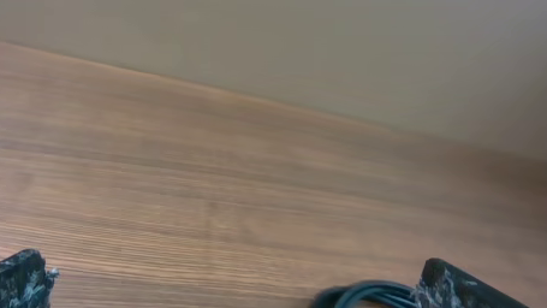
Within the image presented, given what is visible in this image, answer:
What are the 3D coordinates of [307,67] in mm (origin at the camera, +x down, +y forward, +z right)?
(-140, 636, 54)

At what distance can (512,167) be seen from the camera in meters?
0.76

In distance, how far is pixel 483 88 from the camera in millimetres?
725

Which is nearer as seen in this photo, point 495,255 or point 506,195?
point 495,255

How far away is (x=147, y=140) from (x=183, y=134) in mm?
51

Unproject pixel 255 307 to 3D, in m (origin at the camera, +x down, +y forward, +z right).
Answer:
(0.117, 0.303, -0.014)

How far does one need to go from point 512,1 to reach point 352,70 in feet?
0.89

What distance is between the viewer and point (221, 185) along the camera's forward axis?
1.358ft

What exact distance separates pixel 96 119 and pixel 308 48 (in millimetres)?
343

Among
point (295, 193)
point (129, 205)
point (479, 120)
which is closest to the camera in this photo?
point (129, 205)

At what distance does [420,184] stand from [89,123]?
17.63 inches

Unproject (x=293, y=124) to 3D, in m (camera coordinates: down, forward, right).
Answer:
(-0.046, 0.603, 0.030)

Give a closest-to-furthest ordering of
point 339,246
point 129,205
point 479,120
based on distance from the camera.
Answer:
point 129,205 → point 339,246 → point 479,120

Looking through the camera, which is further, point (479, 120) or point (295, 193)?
point (479, 120)

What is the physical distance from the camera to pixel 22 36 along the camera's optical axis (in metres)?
0.52

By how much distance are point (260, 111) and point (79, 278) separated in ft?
1.26

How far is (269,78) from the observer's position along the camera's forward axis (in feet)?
2.08

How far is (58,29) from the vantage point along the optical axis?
1.722 ft

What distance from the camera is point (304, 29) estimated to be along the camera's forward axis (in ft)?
1.97

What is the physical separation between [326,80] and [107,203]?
43.0cm

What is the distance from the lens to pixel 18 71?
0.46 m

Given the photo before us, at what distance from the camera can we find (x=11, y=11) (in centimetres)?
49.9

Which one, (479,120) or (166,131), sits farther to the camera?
(479,120)
